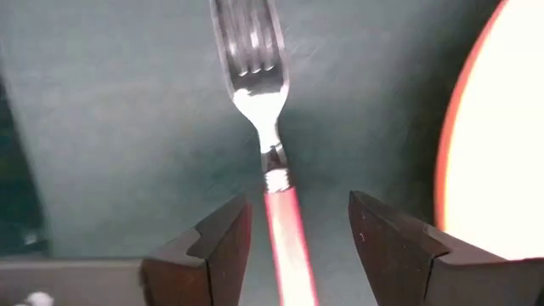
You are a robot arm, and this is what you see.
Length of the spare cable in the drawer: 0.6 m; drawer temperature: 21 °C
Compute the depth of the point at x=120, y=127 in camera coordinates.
Looks like 13.1cm.

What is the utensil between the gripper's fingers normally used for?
Eating food

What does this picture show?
A gripper's two dark fingers are positioned around the pinkish-red handle of a metal fork, with part of a white object with an orange-red rim on the right.

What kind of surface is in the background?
A dark grey-green flat surface

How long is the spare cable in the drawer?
0.6 m

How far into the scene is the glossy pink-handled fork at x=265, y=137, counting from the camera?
The glossy pink-handled fork at x=265, y=137 sits about 12.9cm away.

